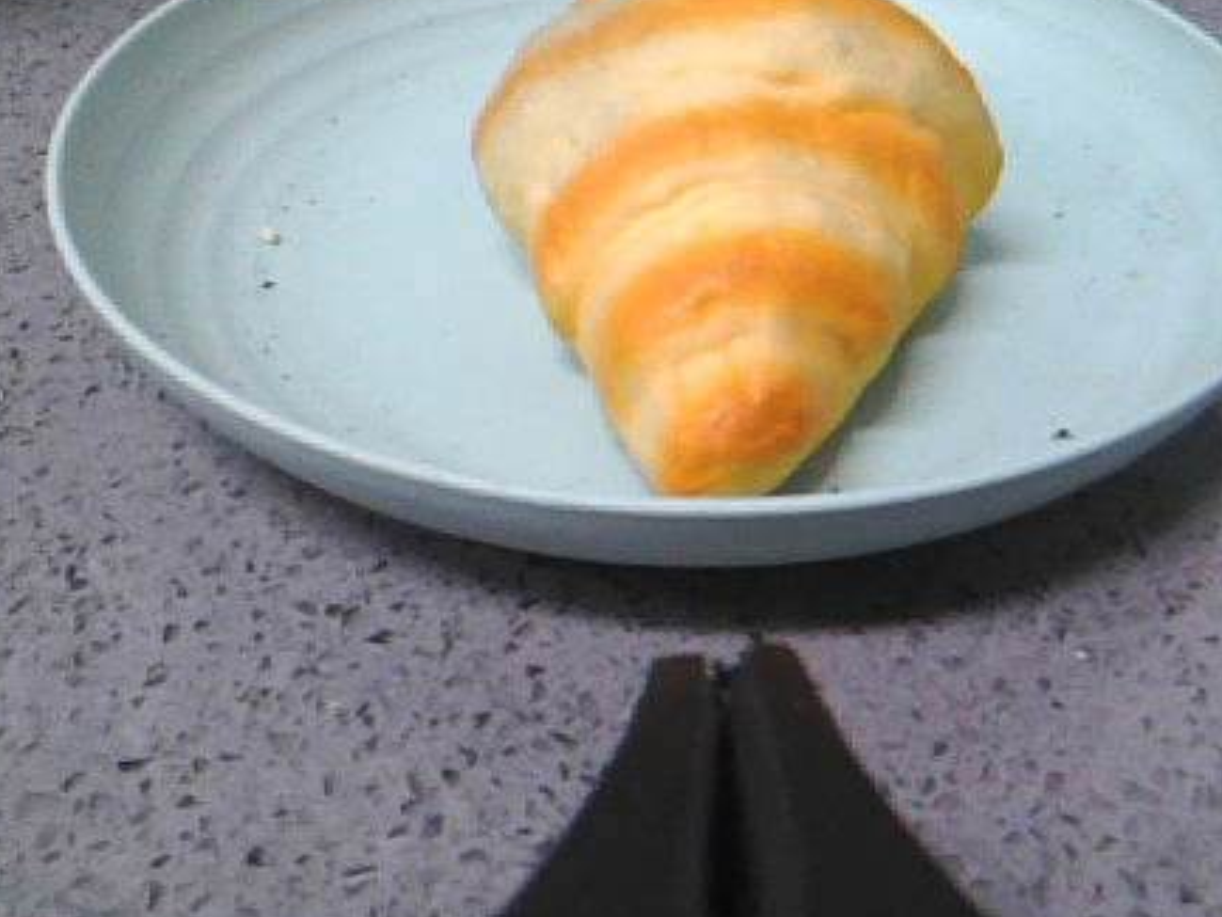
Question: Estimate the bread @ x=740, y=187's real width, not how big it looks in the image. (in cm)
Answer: 7.4cm

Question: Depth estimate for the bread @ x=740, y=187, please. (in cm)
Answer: 19.3cm

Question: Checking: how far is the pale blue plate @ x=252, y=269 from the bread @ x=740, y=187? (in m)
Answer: 0.092m

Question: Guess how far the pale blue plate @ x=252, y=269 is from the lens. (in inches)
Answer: 9.2in

